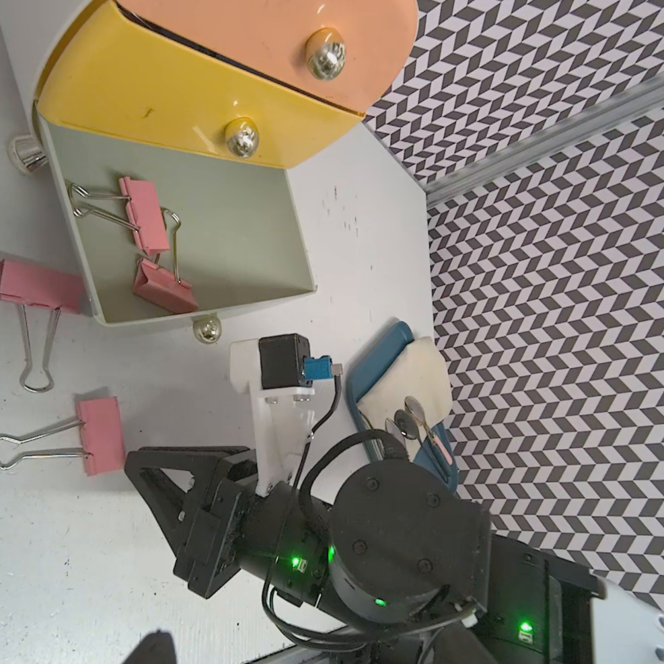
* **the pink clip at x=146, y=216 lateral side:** left
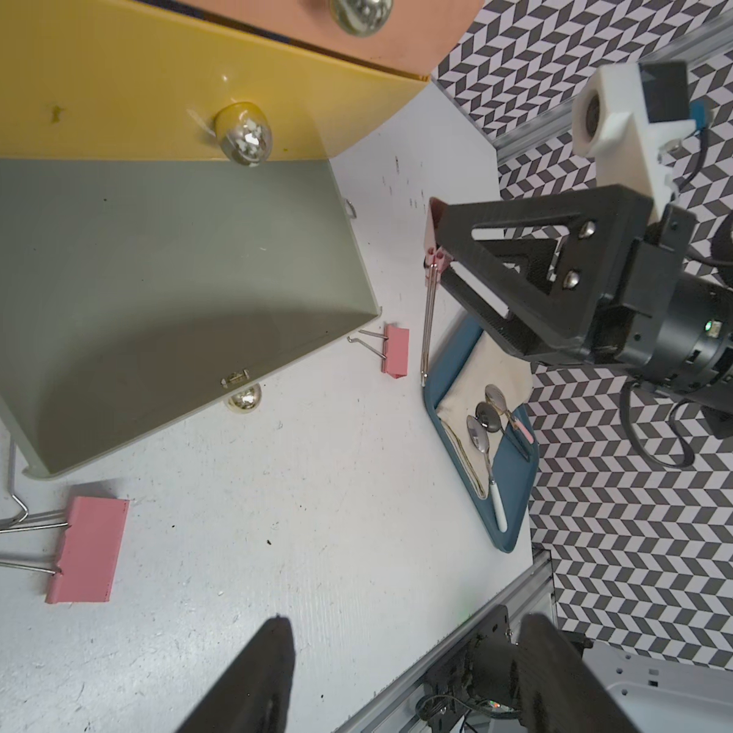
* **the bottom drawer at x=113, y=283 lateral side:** left
